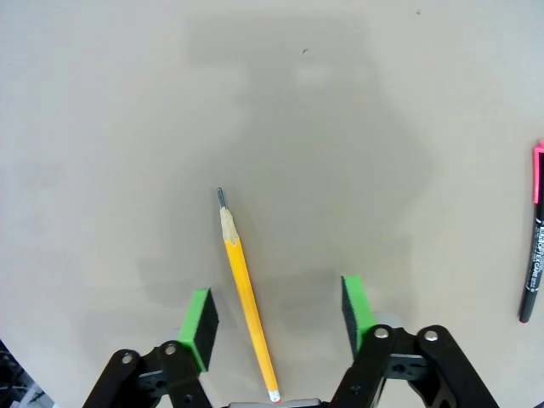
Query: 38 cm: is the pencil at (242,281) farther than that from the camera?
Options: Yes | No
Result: No
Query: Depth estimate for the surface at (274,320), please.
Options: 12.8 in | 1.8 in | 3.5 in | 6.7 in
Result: 6.7 in
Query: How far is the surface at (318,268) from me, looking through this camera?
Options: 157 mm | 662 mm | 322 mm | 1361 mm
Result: 157 mm
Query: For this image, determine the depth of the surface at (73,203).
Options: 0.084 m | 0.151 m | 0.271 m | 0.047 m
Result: 0.151 m
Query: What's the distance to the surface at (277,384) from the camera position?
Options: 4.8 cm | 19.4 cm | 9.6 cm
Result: 19.4 cm
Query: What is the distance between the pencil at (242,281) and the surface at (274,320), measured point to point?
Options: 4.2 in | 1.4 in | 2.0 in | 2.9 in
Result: 1.4 in
